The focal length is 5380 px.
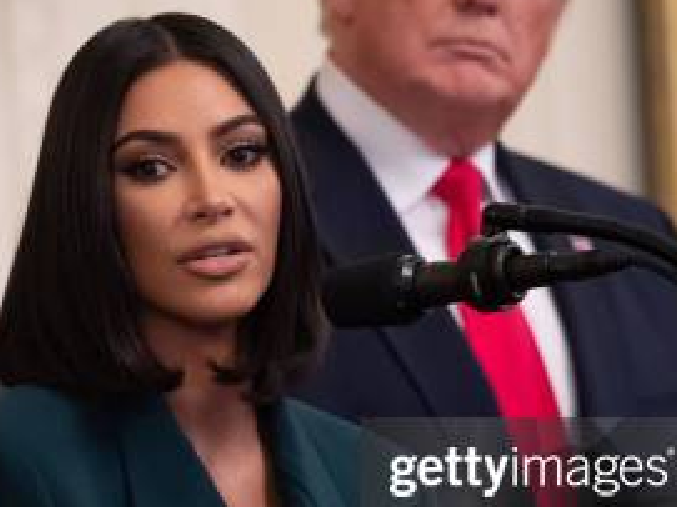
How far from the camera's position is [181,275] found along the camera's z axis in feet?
18.8

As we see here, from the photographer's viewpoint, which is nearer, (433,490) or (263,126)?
(433,490)

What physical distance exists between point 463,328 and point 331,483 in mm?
1691

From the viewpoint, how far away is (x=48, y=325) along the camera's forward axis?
572cm

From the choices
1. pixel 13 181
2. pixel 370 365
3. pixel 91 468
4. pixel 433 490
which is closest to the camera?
pixel 433 490

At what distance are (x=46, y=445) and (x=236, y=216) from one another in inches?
14.1

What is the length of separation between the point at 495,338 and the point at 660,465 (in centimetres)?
301

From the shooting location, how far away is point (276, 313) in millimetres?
5902

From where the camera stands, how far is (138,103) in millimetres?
5780

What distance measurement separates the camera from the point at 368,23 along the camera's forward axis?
8.16m

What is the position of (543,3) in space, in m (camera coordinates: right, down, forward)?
(0.31, -0.38, 8.19)

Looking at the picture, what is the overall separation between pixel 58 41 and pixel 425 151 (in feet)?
14.5

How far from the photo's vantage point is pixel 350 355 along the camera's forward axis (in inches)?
298

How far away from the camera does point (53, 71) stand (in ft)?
40.5

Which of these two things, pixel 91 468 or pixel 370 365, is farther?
pixel 370 365

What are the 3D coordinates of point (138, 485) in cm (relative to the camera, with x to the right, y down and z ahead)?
(-21, 24, 562)

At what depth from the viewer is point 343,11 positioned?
8.28 metres

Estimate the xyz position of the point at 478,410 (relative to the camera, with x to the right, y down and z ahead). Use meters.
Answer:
(0.19, 0.22, 7.44)

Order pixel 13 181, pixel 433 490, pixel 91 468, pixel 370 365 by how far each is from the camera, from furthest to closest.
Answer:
1. pixel 13 181
2. pixel 370 365
3. pixel 91 468
4. pixel 433 490

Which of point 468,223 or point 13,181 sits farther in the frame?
point 13,181

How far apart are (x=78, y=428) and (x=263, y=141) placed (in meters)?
0.41

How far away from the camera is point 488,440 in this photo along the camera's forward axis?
474 cm

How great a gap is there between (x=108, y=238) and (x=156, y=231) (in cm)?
6
